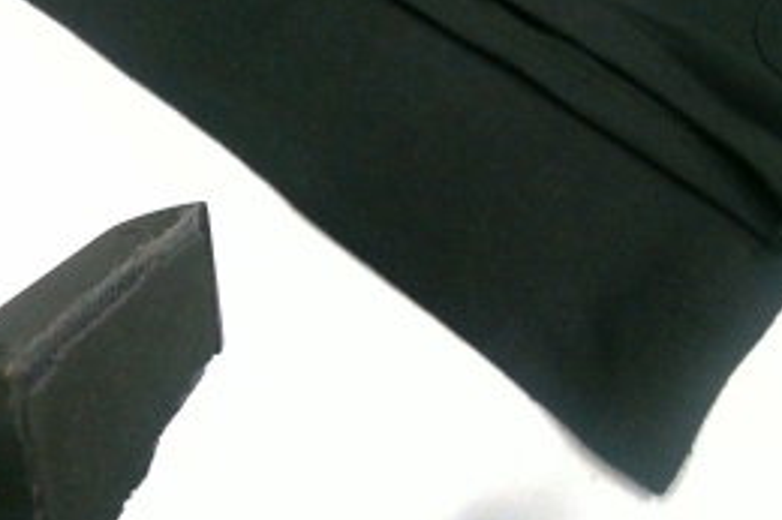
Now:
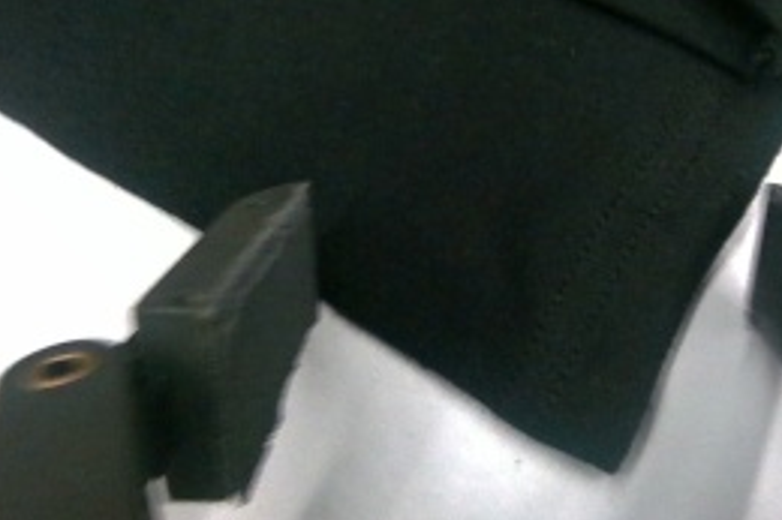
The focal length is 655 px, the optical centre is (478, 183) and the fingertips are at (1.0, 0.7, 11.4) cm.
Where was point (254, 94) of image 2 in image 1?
[429, 189]
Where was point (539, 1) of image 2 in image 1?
[632, 165]
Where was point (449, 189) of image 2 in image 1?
[561, 280]
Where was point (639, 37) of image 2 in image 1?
[698, 203]
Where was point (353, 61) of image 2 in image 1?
[500, 180]
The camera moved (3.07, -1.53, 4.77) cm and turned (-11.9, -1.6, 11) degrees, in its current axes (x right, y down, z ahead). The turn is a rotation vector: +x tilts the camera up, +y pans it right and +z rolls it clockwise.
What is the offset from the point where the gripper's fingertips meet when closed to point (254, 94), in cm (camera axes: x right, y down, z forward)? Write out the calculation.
Match in image 1: (429, 189)
Lens distortion: small
Corrected for the turn = (429, 189) rotated by (11.9, 1.6, -11) degrees = (435, 60)
Shift in x = 435 - 254 = 181 px
Pixels from centre = 435 - 478 = -43 px
Depth = (focal length * move right - pixels from centre * move ahead) / shift = (655 * 3.07 - (-43) * 4.77) / 181 = (2010.85 - (-205.11)) / 181 = 2215.96 / 181 = 12.2 cm
Right of the camera = (x - centre x) * depth / focal length = (254 - 478) * 12.2 / 655 = -4.2 cm
Down from the camera = (y - centre y) * depth / focal length = (94 - 183) * 12.2 / 655 = -1.7 cm
Offset = (right, down, depth) - fingertips = (-4.2, -1.7, 12.2) - (1.0, 0.7, 11.4) = (-5.2, -2.4, 0.8) cm
If I closed now, would that point be between the fingertips? no
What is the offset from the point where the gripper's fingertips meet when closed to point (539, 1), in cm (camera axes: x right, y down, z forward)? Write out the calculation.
Match in image 1: (632, 165)
Lens distortion: small
Corrected for the turn = (632, 165) rotated by (11.9, 1.6, -11) degrees = (637, -6)
Shift in x = 637 - 539 = 98 px
Pixels from centre = 637 - 478 = 159 px
Depth = (focal length * move right - pixels from centre * move ahead) / shift = (655 * 3.07 - 159 * 4.77) / 98 = (2010.85 - 758.43) / 98 = 1252.42 / 98 = 12.8 cm
Right of the camera = (x - centre x) * depth / focal length = (539 - 478) * 12.8 / 655 = 1.2 cm
Down from the camera = (y - centre y) * depth / focal length = (1 - 183) * 12.8 / 655 = -3.6 cm
Offset = (right, down, depth) - fingertips = (1.2, -3.6, 12.8) - (1.0, 0.7, 11.4) = (0.2, -4.3, 1.4) cm
If I closed now, would that point be between the fingertips? no
